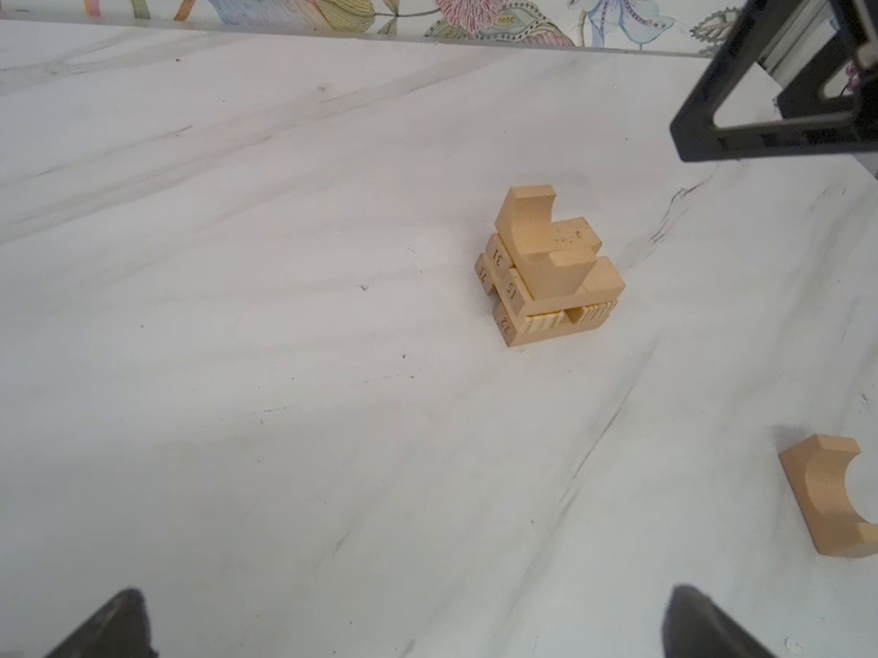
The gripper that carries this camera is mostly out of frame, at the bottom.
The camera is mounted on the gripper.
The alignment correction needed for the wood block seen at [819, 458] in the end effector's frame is 25 cm right and 12 cm down.
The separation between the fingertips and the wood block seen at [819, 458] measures 33 cm.
